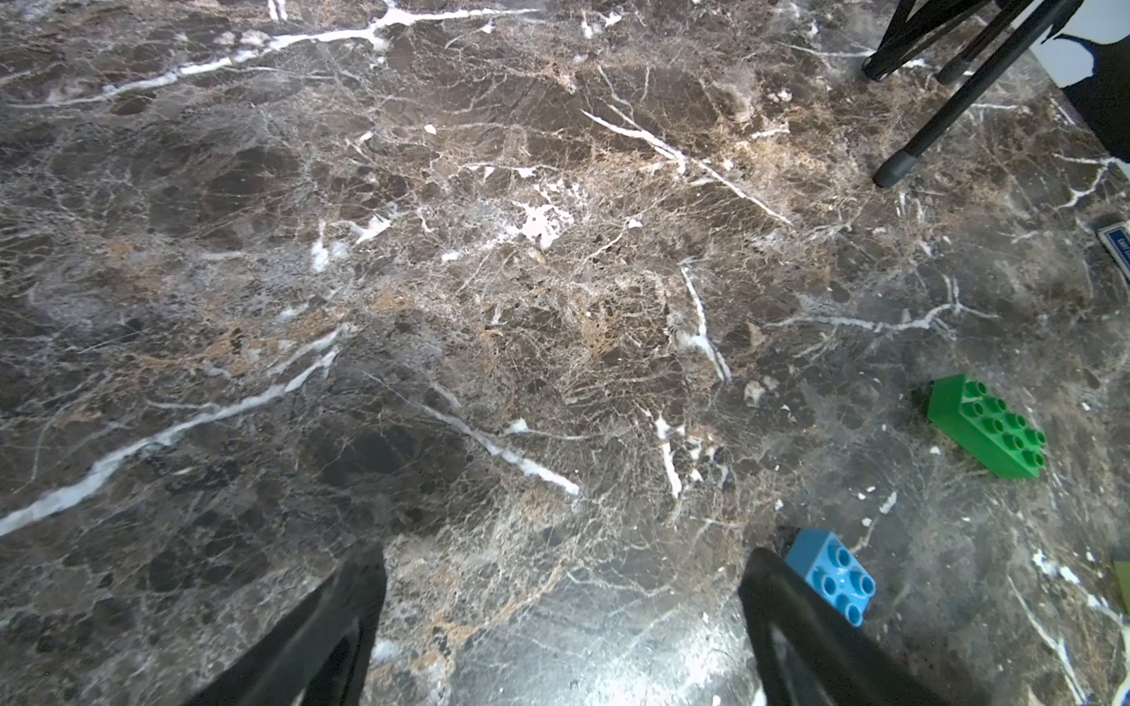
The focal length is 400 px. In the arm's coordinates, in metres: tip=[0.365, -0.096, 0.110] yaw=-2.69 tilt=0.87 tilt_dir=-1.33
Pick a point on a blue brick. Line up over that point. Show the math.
Blue brick: pixel (821, 560)
Spot straight below the gripper: (506, 539)
Error right in the picture ≈ 0.155 m
Error up in the picture ≈ -0.011 m
Picture right, in the arm's axes = (cos(yaw), sin(yaw)) = (cos(-2.69), sin(-2.69)) = (-0.900, -0.436)
Picture up, in the arm's axes = (-sin(yaw), cos(yaw)) = (0.436, -0.900)
Move = error right × picture right + error up × picture up = 0.155 × (-0.900, -0.436) + (-0.011) × (0.436, -0.900) = (-0.144, -0.058) m
New position = tip + move = (0.365, -0.096) + (-0.144, -0.058) = (0.221, -0.154) m
Length of the move = √((-0.144)² + (-0.058)²) = 0.155 m
Already lined up (within 0.02 m)? 0.155 ≥ 0.02, so no
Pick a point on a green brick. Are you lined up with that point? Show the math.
Green brick: pixel (994, 432)
Spot straight below the gripper: (506, 539)
Error right in the picture ≈ 0.303 m
Error up in the picture ≈ 0.053 m
Picture right, in the arm's axes = (cos(yaw), sin(yaw)) = (cos(-2.69), sin(-2.69)) = (-0.900, -0.436)
Picture up, in the arm's axes = (-sin(yaw), cos(yaw)) = (0.436, -0.900)
Move = error right × picture right + error up × picture up = 0.303 × (-0.900, -0.436) + 0.053 × (0.436, -0.900) = (-0.250, -0.180) m
New position = tip + move = (0.365, -0.096) + (-0.250, -0.180) = (0.115, -0.276) m
Length of the move = √((-0.250)² + (-0.180)²) = 0.308 m
Lined up (within 0.02 m)? 0.308 ≥ 0.02, so no
